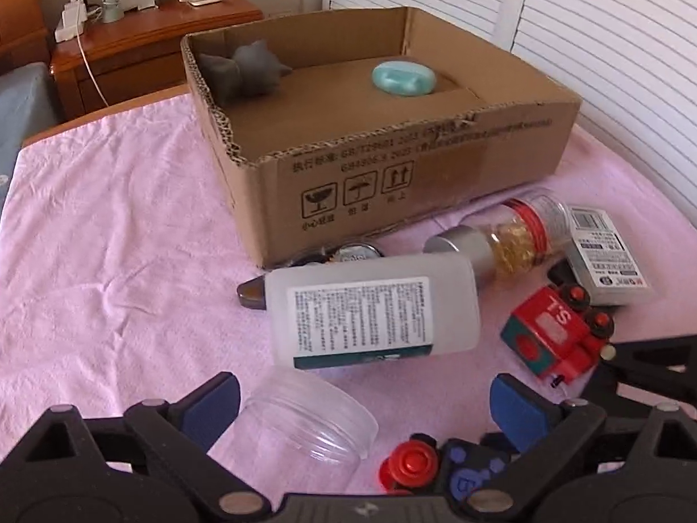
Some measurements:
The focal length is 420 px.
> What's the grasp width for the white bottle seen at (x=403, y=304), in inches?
1.5 in
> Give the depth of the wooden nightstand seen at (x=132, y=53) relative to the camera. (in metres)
0.681 m
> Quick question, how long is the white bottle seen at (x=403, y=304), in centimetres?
8.2 cm
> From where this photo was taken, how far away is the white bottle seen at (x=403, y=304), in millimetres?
162 mm
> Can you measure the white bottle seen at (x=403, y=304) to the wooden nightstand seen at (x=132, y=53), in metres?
0.855 m
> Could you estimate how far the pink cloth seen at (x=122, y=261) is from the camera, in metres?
0.236 m
